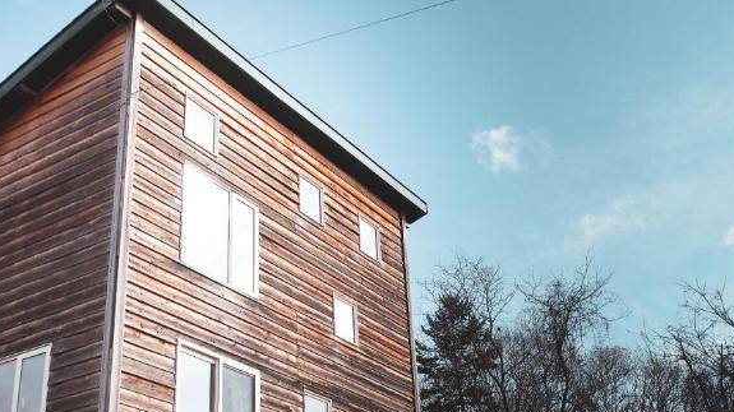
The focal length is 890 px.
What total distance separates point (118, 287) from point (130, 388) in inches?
62.3

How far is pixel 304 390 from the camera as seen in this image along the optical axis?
55.5 ft

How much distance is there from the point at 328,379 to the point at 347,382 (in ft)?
2.51

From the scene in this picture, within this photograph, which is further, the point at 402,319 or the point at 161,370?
the point at 402,319

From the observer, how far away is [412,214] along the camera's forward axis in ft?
79.5

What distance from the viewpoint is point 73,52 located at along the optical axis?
54.8 ft

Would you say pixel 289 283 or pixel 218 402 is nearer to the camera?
pixel 218 402

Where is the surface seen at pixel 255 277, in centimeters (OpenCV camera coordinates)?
(-212, 136, 1681)

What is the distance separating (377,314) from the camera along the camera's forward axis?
68.3ft

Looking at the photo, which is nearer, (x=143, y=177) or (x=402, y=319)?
(x=143, y=177)

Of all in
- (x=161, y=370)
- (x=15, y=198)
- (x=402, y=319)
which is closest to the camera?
(x=161, y=370)

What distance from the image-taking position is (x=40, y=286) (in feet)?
48.2

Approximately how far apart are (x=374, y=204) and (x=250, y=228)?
234 inches

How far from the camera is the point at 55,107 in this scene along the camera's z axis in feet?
54.9

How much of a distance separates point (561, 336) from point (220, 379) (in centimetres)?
2193

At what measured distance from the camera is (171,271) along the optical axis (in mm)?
14796

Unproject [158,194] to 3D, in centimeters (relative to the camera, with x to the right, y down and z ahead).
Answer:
(-358, -19, 1518)

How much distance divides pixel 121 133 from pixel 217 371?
14.3 ft

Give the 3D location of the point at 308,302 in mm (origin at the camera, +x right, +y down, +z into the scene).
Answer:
(-1211, 1995, 18123)

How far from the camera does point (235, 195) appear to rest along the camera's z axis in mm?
17044

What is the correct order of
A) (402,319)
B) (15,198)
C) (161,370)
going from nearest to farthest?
(161,370), (15,198), (402,319)

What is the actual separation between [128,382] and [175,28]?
6991 millimetres

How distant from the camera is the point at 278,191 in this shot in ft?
60.7
